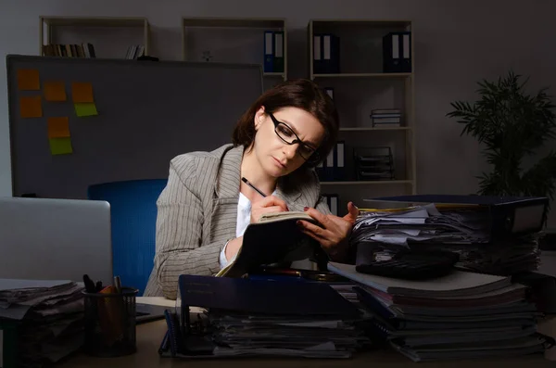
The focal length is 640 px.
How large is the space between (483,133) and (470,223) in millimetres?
3586

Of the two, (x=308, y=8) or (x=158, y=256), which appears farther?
(x=308, y=8)

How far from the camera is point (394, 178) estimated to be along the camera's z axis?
4.76 meters

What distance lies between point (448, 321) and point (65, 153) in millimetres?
2337

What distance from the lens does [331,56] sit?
4.59m

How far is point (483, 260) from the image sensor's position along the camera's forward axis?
1.09 m

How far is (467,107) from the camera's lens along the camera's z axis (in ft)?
15.6

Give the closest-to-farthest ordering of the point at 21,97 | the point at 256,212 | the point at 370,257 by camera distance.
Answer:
the point at 370,257 < the point at 256,212 < the point at 21,97

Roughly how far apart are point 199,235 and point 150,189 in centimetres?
31

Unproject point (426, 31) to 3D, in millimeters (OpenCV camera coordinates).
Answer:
(1156, -1182, 4941)

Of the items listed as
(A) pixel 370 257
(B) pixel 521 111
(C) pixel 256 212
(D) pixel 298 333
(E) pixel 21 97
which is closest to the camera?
(D) pixel 298 333

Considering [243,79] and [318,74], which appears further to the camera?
[318,74]

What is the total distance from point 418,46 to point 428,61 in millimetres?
140

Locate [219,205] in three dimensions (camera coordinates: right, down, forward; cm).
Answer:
(-17, 6, 184)

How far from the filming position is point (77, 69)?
2756mm

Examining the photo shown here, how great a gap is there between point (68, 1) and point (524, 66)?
3.53 meters

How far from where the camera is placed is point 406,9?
16.1 ft

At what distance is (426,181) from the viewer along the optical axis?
4969 mm

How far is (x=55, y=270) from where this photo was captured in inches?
41.7

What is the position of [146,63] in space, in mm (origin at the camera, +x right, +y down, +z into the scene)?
(-590, -542, 2857)

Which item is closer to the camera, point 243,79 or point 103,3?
point 243,79

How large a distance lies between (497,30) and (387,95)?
1.01m

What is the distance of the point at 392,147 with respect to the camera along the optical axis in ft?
16.1
